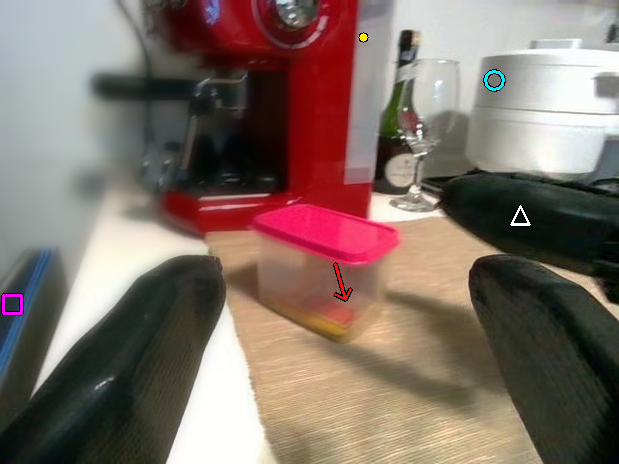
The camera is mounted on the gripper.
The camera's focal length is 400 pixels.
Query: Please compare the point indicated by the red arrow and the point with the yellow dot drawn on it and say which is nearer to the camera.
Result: the point indicated by the red arrow
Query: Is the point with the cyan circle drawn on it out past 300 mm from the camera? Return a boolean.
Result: true
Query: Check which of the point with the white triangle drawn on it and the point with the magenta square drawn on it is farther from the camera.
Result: the point with the magenta square drawn on it
